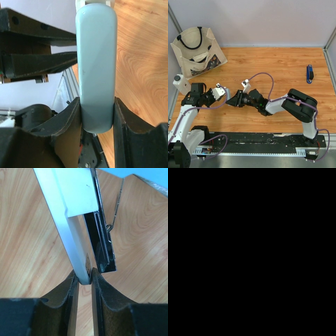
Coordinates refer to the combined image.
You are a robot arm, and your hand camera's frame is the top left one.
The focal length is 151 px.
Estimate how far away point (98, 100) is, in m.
0.12
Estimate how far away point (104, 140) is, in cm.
29.4
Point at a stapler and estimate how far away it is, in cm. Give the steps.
Position in the image: (96, 63)
Endpoints: (78, 68), (115, 68)
Span in pixels = 115 − 78 = 37 px
Physical span ≈ 2.7 cm
Depth = focal length × physical span / span in pixels = 151 × 2.7 / 37 = 11.0 cm
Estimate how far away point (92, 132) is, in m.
0.13
